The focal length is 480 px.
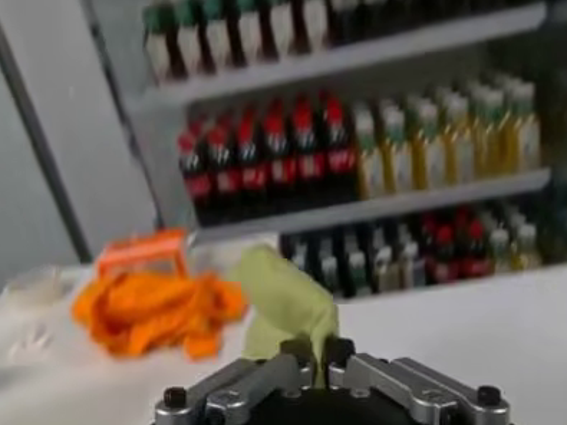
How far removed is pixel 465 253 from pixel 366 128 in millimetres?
410

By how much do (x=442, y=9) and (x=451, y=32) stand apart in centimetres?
6.1

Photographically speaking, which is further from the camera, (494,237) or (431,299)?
(494,237)

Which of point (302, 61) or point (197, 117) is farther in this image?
point (197, 117)

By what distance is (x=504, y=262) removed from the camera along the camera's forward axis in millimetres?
1176

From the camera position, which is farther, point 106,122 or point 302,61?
point 106,122

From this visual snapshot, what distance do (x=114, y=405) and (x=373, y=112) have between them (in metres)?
0.899

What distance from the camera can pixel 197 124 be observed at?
123.9 centimetres

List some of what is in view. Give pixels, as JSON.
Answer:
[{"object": "green cloth", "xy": [284, 300]}]

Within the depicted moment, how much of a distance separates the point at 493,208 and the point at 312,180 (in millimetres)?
548

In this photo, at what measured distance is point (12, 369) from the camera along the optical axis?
27.76 inches

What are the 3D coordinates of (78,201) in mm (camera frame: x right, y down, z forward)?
(-791, -41, 1829)

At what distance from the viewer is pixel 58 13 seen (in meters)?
1.597

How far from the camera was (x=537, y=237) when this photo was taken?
1184 millimetres

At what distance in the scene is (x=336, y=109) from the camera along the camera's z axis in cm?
111.7

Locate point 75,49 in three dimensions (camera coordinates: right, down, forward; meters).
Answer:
(-0.708, -0.553, 1.631)

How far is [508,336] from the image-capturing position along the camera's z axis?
0.545m

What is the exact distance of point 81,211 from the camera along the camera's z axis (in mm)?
1844
